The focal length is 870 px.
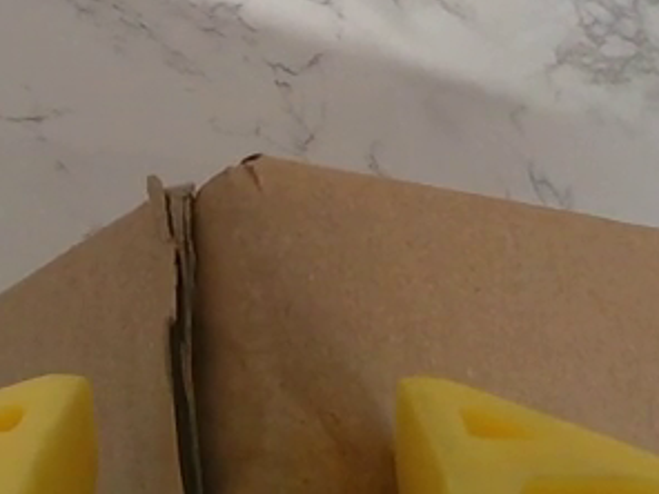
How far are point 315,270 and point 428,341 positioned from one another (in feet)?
0.06

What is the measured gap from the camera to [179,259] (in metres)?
0.10

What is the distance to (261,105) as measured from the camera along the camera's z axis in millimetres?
317

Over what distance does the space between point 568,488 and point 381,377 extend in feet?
0.11

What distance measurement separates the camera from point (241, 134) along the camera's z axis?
0.31 meters

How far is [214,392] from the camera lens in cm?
10.1

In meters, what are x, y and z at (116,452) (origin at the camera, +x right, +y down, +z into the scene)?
(-0.027, 0.026, 0.110)

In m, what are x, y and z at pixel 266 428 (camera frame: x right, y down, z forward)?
(-0.007, 0.019, 0.096)

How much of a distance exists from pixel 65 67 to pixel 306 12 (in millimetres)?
113

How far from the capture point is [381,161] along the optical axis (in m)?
0.35

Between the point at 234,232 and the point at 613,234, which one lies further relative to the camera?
the point at 613,234

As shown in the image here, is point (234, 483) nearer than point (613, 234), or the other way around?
point (234, 483)

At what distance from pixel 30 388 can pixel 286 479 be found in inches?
1.11

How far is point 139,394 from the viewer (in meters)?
0.11

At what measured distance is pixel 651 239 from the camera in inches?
6.53

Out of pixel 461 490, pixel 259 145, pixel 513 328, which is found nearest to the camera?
pixel 461 490

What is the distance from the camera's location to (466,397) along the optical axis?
0.09 metres

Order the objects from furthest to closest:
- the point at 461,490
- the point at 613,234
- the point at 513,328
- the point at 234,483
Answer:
1. the point at 613,234
2. the point at 513,328
3. the point at 234,483
4. the point at 461,490

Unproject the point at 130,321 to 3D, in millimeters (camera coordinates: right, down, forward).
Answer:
(-26, 9, 111)

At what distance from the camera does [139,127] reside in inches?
11.02

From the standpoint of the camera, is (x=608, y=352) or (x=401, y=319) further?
(x=608, y=352)

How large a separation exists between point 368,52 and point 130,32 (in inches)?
4.47

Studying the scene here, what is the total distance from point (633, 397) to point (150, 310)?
0.07m
